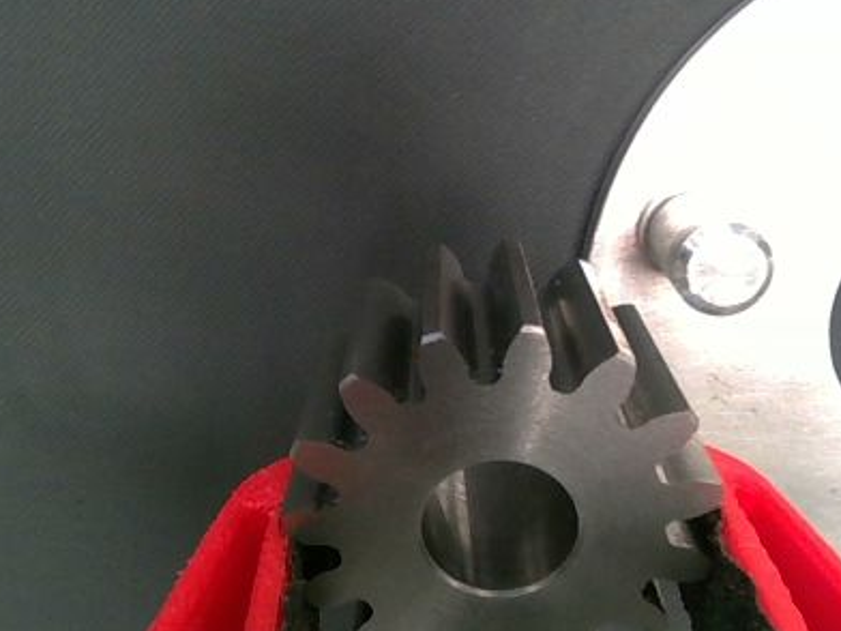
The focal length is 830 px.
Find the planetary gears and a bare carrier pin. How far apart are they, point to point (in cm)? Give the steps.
Planetary gears: at (503, 492), depth ≈ 8.9 cm
Bare carrier pin: at (706, 262), depth ≈ 13.0 cm
Offset in the image plane ≈ 4.4 cm
Depth offset = 13.0 − 8.9 = 4.1 cm
Total distance = √(offset in the image plane² + depth offset²) = √(4.4² + 4.1²) = 6.0 cm
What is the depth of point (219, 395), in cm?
16.6
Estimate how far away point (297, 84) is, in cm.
14.8
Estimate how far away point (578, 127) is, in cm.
14.5
